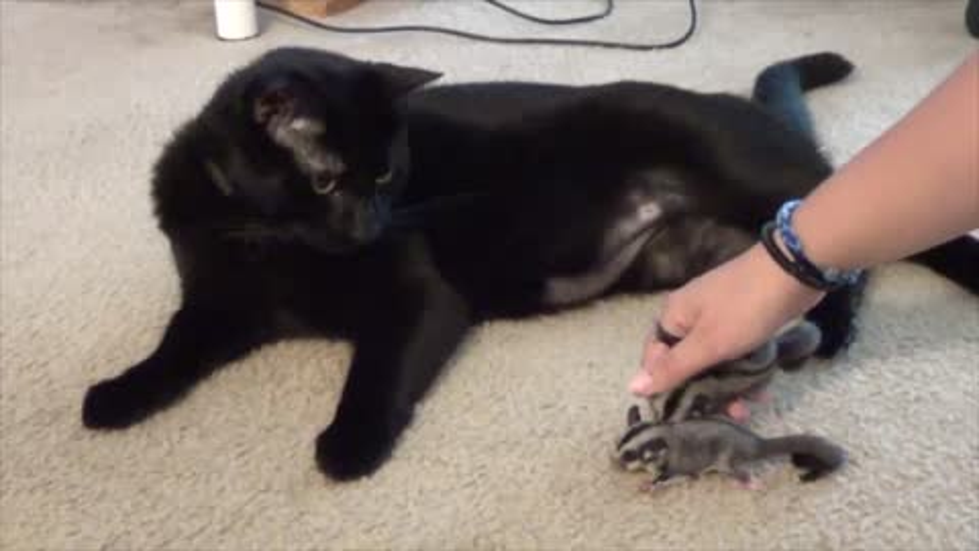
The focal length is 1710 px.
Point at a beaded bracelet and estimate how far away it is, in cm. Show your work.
Pixel: (798, 254)
Opposite edges: (769, 223), (841, 286)
Size in pixels = sqrt((841 - 769)**2 + (286 - 223)**2) = 96 px
True size ~ 5.5 cm
Distance = focal length * true size / size in pixels = 1710 * 5.5 / 96 = 98.0 cm
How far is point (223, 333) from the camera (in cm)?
143.1
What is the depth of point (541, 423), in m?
1.35
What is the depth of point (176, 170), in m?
1.44
